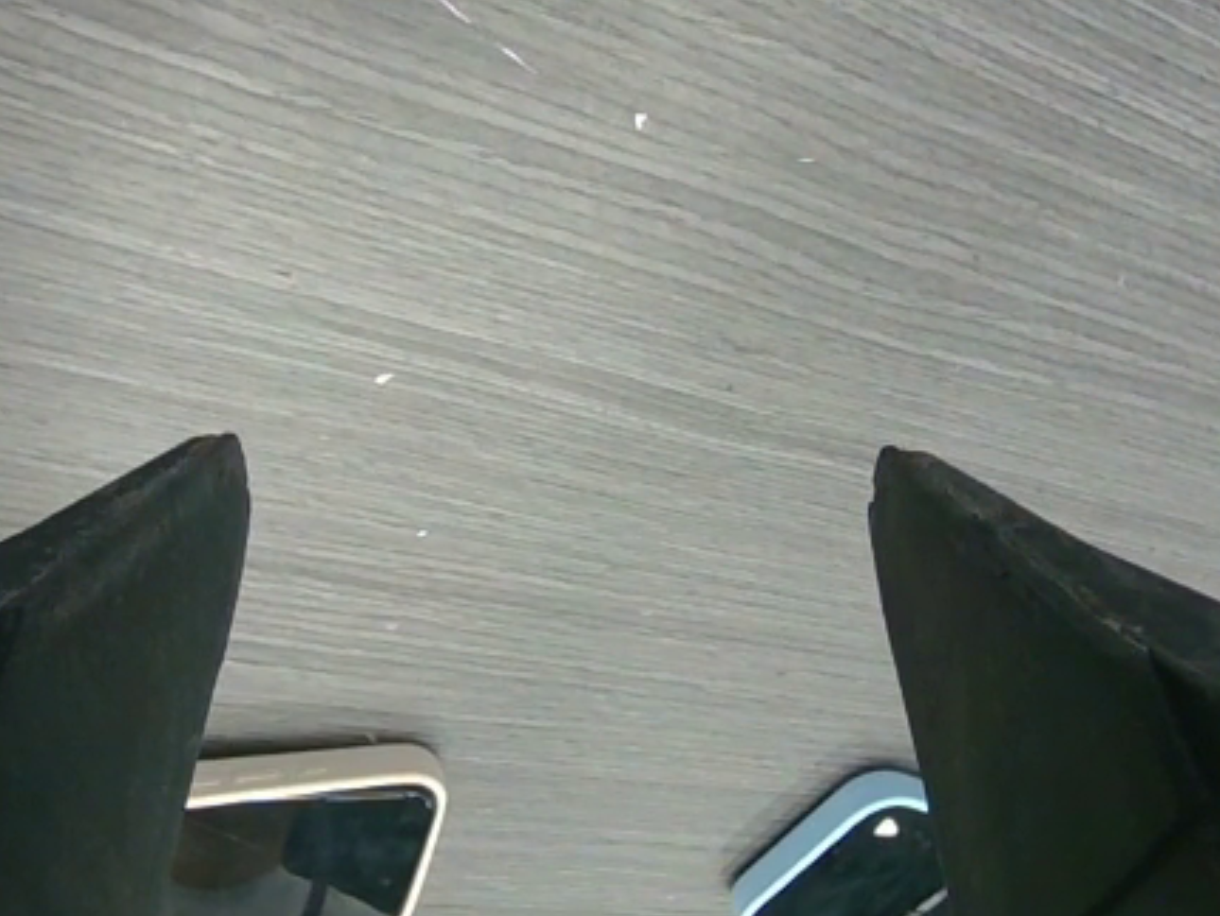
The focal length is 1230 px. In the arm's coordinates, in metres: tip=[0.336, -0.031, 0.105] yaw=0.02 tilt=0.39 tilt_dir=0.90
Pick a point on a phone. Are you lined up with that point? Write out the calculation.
Phone: at (313, 826)
Going straight down, the gripper lands at: (430, 156)
Gap right in the image ≈ -0.041 m
Gap up in the image ≈ -0.178 m
Image right, in the arm's axes = (cos(yaw), sin(yaw)) = (cos(0.02), sin(0.02)) = (1.000, 0.020)
Image up, in the arm's axes = (-sin(yaw), cos(yaw)) = (-0.020, 1.000)
Move = gap right * image right + gap up * image up = -0.041 * (1.000, 0.020) + (-0.178) * (-0.020, 1.000) = (-0.037, -0.179) m
New position = tip + move = (0.336, -0.031) + (-0.037, -0.179) = (0.299, -0.210) m
Distance to move = sqrt((-0.037)^2 + (-0.179)^2) = 0.183 m
Lined up (within 0.02 m)? 0.183 >= 0.02, so no
